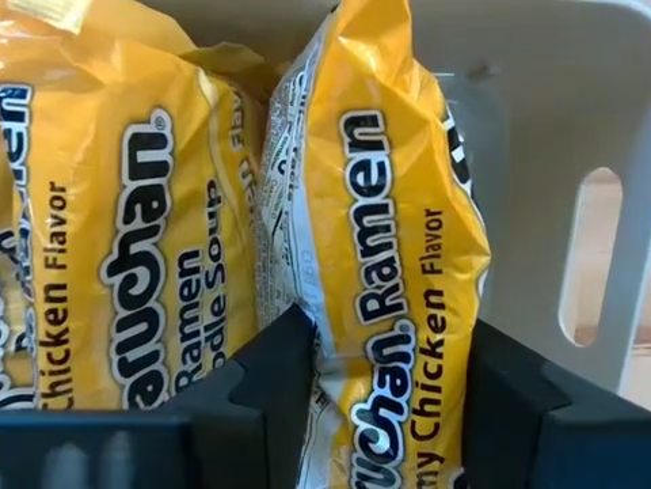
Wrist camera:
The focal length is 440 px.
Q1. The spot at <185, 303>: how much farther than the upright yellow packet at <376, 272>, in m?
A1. ~0.028 meters

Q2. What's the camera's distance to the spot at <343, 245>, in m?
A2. ~0.078 meters

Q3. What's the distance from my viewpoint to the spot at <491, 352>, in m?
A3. ~0.077 meters

